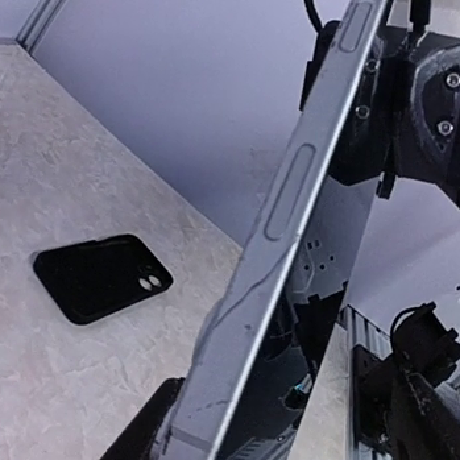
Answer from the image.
the phone located at <94, 278> separation from fingertips	0.358m
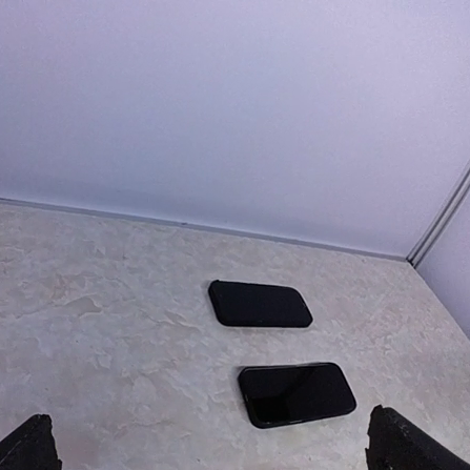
the phone located at <298, 393> separation from fingertips	0.345m
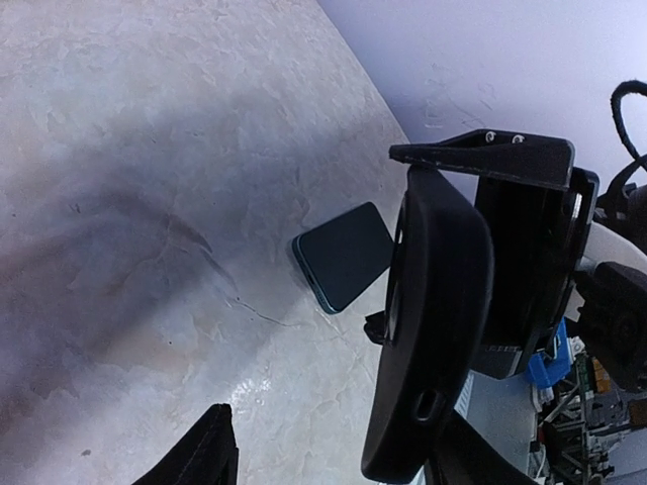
the dark phone located at <342, 255> separation from fingertips	0.228m
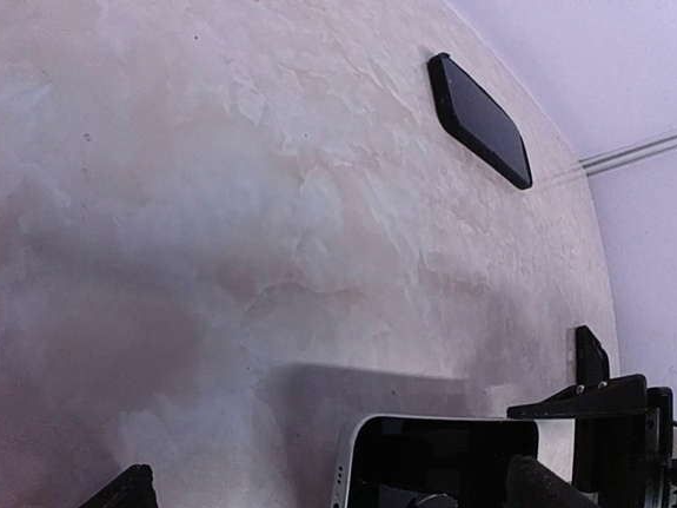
the dark phone located at <470, 114> separation from fingertips	0.281m
